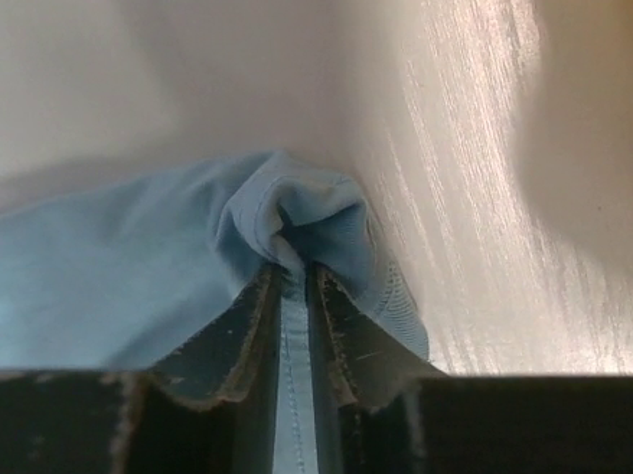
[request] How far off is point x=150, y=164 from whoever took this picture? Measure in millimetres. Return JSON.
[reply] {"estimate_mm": 157}
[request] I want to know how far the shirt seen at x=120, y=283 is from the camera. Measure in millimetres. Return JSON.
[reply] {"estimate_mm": 163}
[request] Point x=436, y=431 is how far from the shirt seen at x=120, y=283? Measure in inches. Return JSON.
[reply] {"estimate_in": 5.8}
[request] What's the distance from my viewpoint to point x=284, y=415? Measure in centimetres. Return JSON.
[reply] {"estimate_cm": 17.0}
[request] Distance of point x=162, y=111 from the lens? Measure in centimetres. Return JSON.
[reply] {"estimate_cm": 14.9}
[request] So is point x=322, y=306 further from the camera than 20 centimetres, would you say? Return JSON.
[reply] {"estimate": false}
